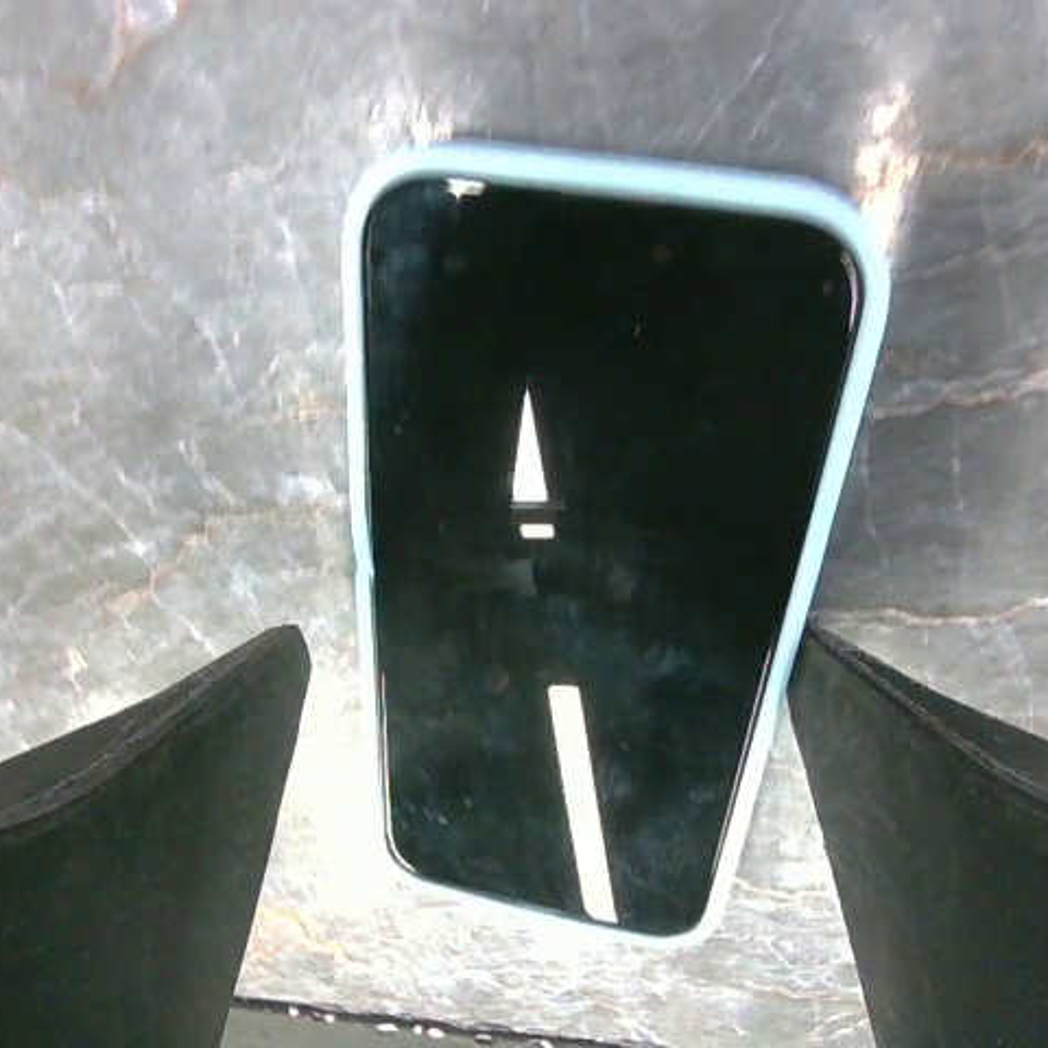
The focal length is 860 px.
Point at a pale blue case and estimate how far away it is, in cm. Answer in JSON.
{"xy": [605, 536], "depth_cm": 13.9}
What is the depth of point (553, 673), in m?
0.15
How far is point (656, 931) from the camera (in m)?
0.18
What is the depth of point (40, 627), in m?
0.19
